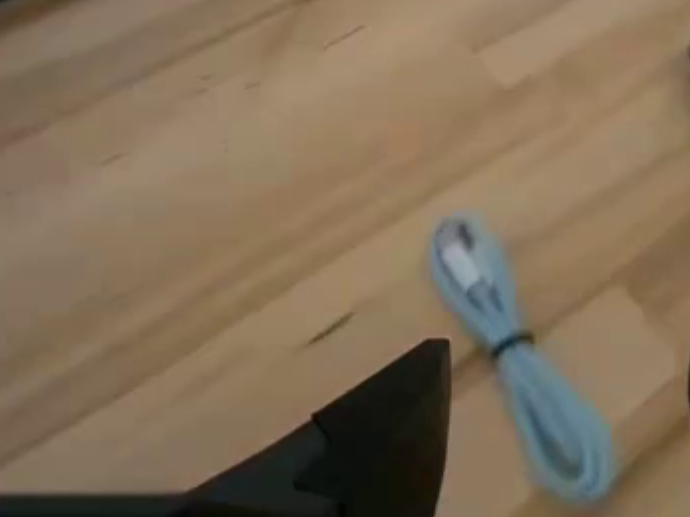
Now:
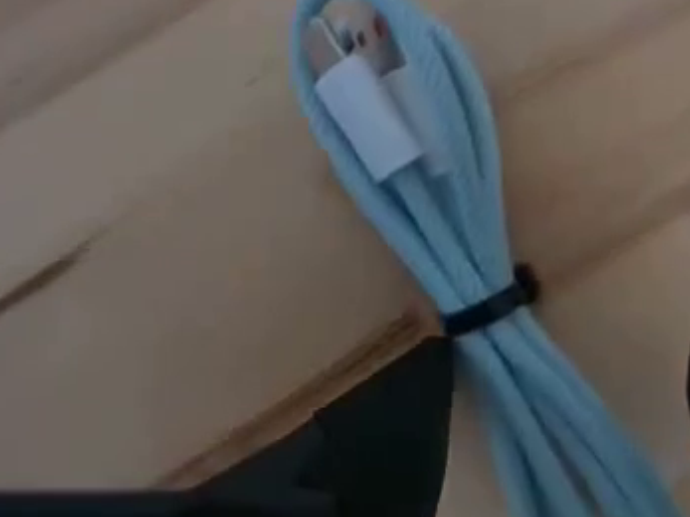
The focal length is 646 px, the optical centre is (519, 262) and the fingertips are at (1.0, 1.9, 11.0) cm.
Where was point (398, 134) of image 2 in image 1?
[473, 270]
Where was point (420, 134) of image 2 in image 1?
[480, 269]
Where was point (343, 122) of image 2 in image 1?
[451, 266]
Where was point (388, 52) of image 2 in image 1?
[471, 240]
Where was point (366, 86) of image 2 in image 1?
[461, 252]
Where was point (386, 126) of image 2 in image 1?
[468, 266]
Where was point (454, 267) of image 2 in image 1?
[497, 323]
